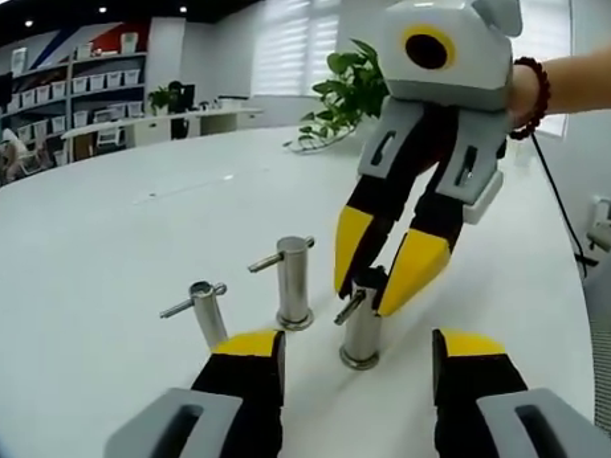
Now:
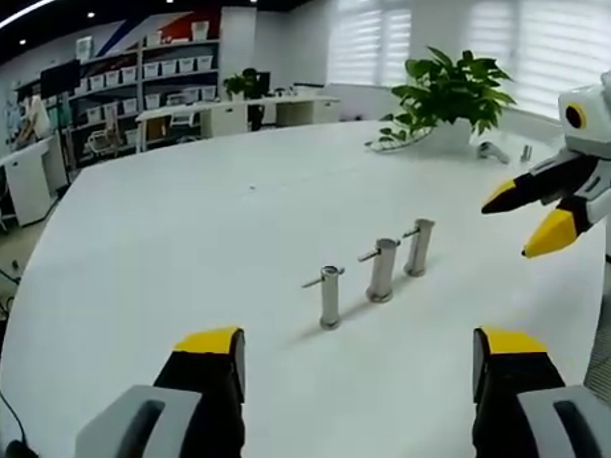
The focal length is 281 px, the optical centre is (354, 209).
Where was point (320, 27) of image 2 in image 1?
[246, 37]
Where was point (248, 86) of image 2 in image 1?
[172, 100]
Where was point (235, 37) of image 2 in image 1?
[162, 50]
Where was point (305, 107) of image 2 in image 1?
[229, 120]
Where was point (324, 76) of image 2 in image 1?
[248, 87]
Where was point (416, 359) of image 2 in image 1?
[358, 408]
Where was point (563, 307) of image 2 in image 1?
[541, 303]
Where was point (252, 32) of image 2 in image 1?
[180, 44]
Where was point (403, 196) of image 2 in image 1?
[324, 193]
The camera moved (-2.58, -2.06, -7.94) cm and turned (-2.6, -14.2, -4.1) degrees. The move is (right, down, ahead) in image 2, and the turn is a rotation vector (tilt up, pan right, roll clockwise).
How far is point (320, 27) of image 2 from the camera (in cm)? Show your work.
Same point in image 1: (246, 37)
Lens distortion: too large to triangulate
Depth by eye ≈ 400.1 cm
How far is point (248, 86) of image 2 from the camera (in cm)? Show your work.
Same point in image 1: (172, 100)
Lens distortion: too large to triangulate
Depth by eye ≈ 302.1 cm
